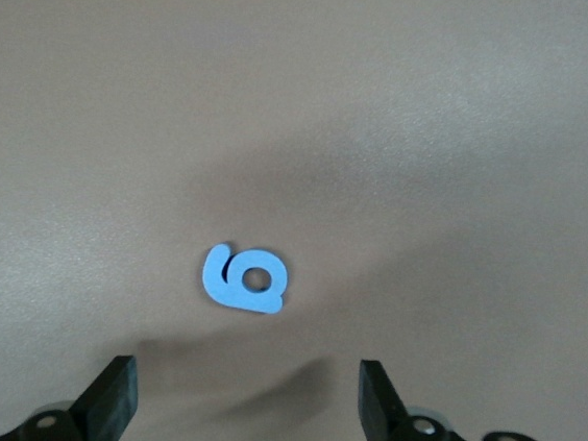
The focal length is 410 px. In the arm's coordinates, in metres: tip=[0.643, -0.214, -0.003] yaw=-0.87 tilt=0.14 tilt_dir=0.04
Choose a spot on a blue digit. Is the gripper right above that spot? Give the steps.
Blue digit: at (224, 286)
Where the gripper would land: (247, 379)
Gap right in the picture ≈ -0.008 m
Gap up in the picture ≈ 0.040 m
Picture right, in the arm's axes = (cos(yaw), sin(yaw)) = (cos(-0.87), sin(-0.87)) = (0.645, -0.764)
Picture up, in the arm's axes = (-sin(yaw), cos(yaw)) = (0.764, 0.645)
Move = gap right · picture right + gap up · picture up = -0.008 · (0.645, -0.764) + 0.040 · (0.764, 0.645) = (0.025, 0.032) m
Goal = tip + move = (0.643, -0.214) + (0.025, 0.032) = (0.668, -0.182) m
Length of the move = √(0.025² + 0.032²) = 0.041 m
Lined up (within 0.02 m)? 0.041 ≥ 0.02, so no
